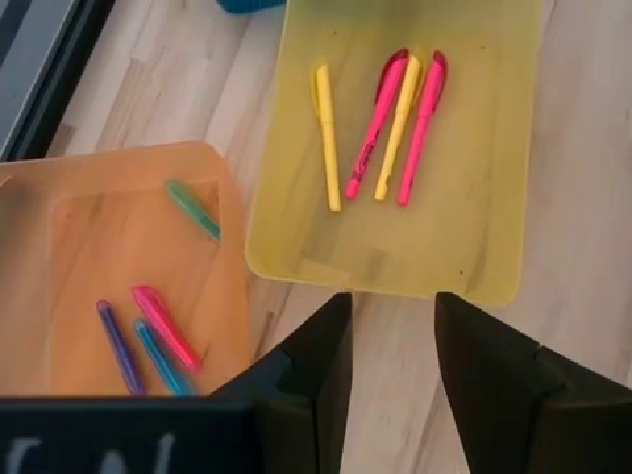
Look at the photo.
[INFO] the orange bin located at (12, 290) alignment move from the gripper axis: left by 11 inches and down by 4 inches
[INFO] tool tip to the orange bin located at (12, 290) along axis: 8 inches
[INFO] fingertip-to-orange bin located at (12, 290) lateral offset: left by 11 inches
